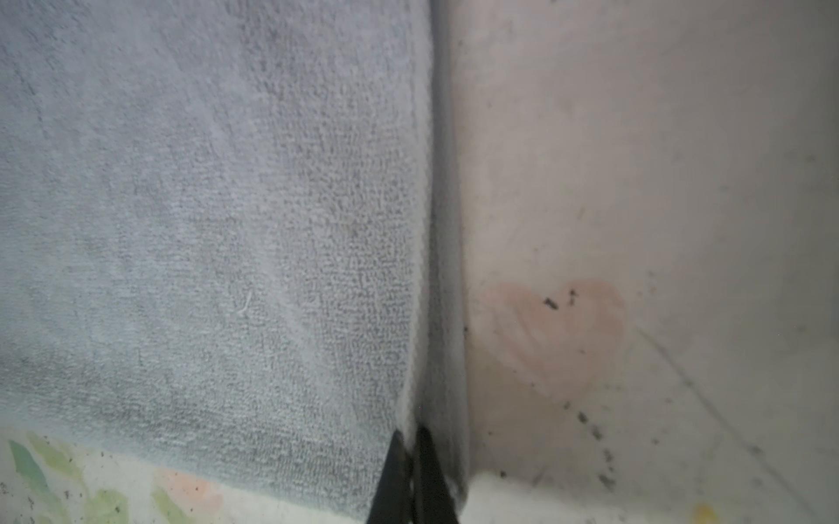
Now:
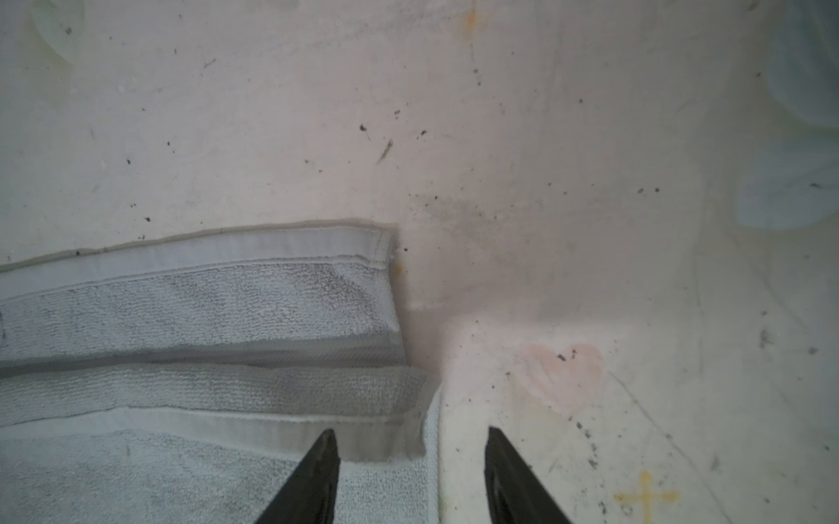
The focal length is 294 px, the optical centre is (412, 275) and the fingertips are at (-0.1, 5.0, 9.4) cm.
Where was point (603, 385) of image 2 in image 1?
[626, 352]
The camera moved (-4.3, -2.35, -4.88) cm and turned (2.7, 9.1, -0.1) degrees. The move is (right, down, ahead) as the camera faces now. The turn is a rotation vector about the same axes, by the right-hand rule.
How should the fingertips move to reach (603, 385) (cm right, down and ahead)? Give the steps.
In image 1: (626, 352)
Lens distortion: small
Without the rotation = (626, 352) rotated by (-2.7, -9.1, 0.1) degrees = (563, 359)
Shift in x = 563 - 603 = -40 px
Pixels from centre = 563 - 412 = 151 px
Depth = (focal length * move right - pixels from centre * move ahead) / shift = (294 * (-4.3) - 151 * (-4.88)) / (-40) = (-1264.2 - (-736.88)) / (-40) = -527.32 / (-40) = 13.2 cm
Right of the camera: about 8.7 cm
Down from the camera: about 4.6 cm
Offset = (right, down, depth) - fingertips = (8.7, 4.6, 13.2) - (-0.1, 5.0, 9.4) = (8.8, -0.4, 3.8) cm
Between the fingers? no
